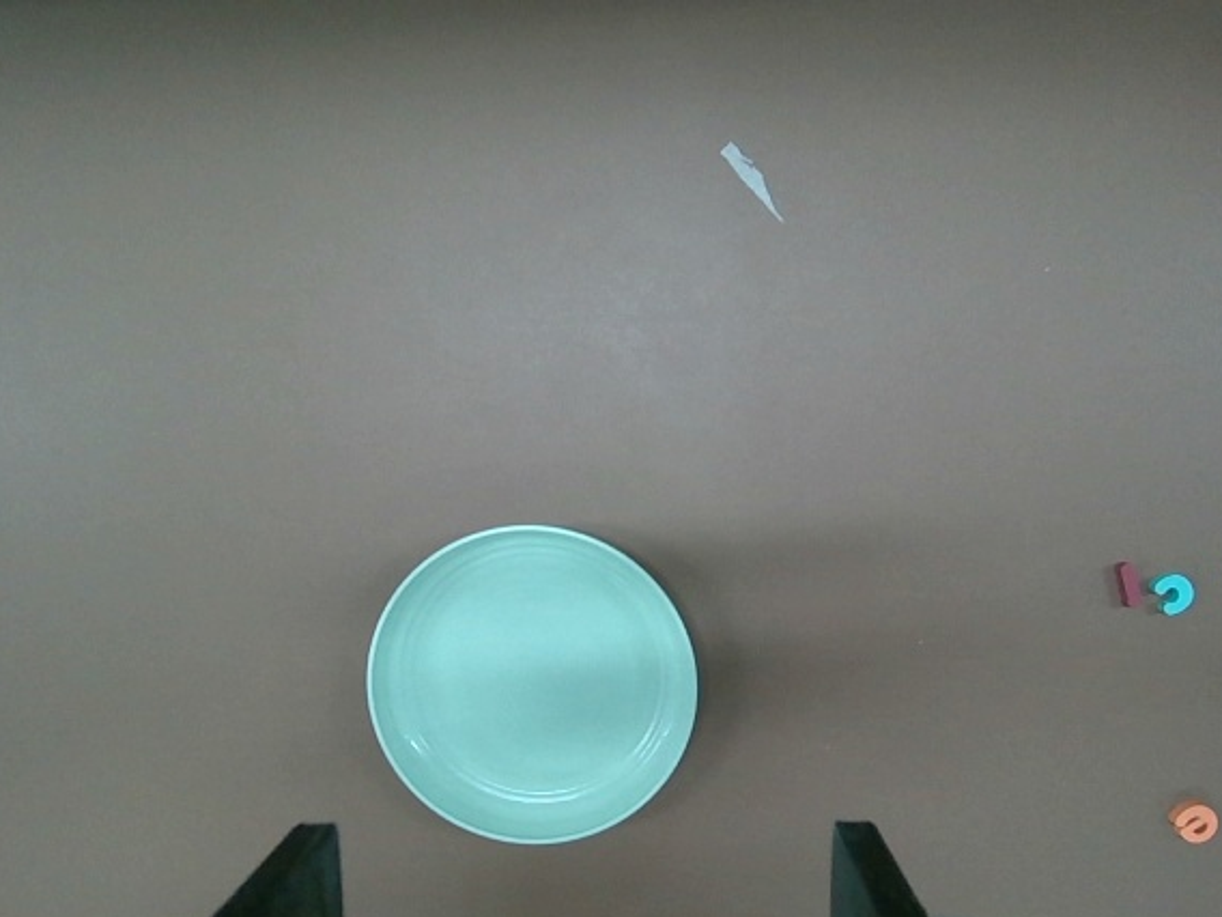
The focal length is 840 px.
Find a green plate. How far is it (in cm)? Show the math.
Position in the image: (532, 666)
Endpoints: (368, 684), (695, 684)
Apparent span = 695 − 368 = 327 px
True span ≈ 19.6 cm
Depth = focal length × true span / apparent span = 840 × 19.6 / 327 = 50.3 cm
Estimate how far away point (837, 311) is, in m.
0.498
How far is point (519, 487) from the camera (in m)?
0.511
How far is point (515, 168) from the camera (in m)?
0.490
